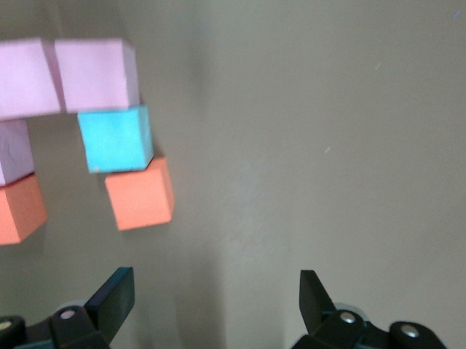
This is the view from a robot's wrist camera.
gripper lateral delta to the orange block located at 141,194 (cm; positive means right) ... -9.3
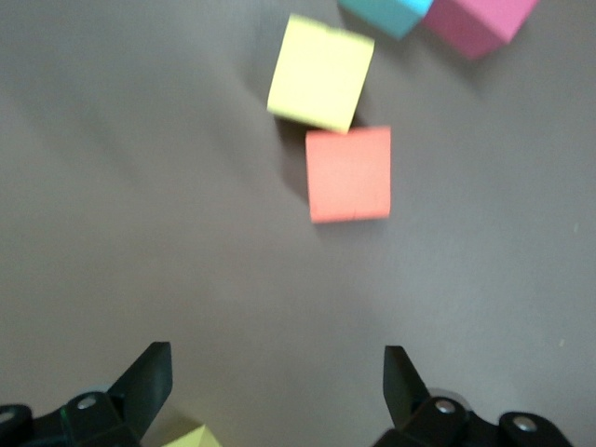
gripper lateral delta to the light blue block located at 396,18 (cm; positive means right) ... 8.0
